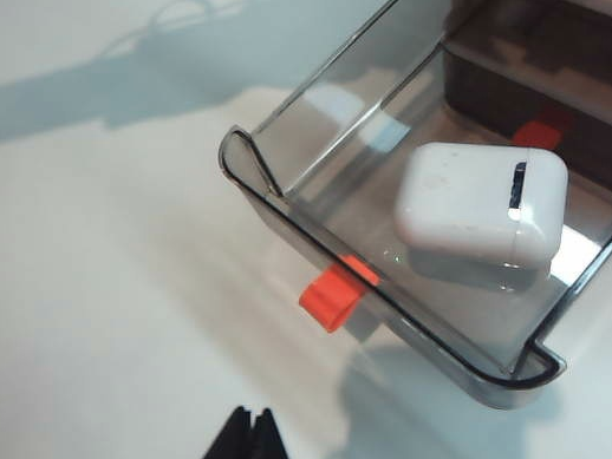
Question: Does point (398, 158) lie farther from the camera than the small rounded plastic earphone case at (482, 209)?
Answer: yes

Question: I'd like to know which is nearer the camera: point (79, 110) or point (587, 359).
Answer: point (587, 359)

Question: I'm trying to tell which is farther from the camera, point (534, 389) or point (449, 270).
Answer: point (449, 270)

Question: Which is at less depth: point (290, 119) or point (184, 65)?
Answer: point (290, 119)

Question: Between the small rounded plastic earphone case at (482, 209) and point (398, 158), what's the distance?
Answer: 4.6 inches

